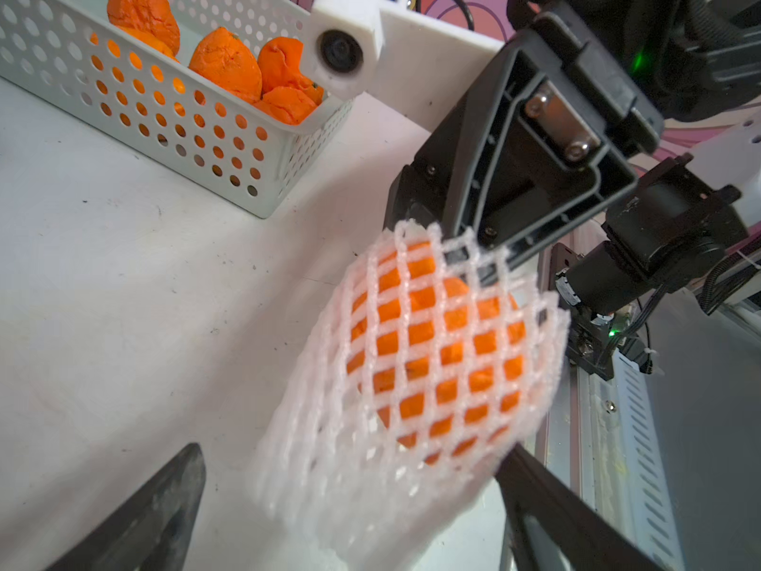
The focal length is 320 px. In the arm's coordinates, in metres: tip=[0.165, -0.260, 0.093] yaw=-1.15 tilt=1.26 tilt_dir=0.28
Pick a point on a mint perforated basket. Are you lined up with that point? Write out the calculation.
Mint perforated basket: at (52, 44)
Spot straight below the gripper: (284, 514)
Error right in the image ≈ -0.201 m
Error up in the image ≈ 0.220 m
Image right, in the arm's axes = (cos(yaw), sin(yaw)) = (cos(-1.15), sin(-1.15)) = (0.408, -0.913)
Image up, in the arm's axes = (-sin(yaw), cos(yaw)) = (0.913, 0.408)
Move = error right * image right + error up * image up = -0.201 * (0.408, -0.913) + 0.220 * (0.913, 0.408) = (0.119, 0.273) m
New position = tip + move = (0.165, -0.260) + (0.119, 0.273) = (0.284, 0.013) m
Length of the move = sqrt(0.119^2 + 0.273^2) = 0.298 m
Lined up (within 0.02 m)? 0.298 >= 0.02, so no
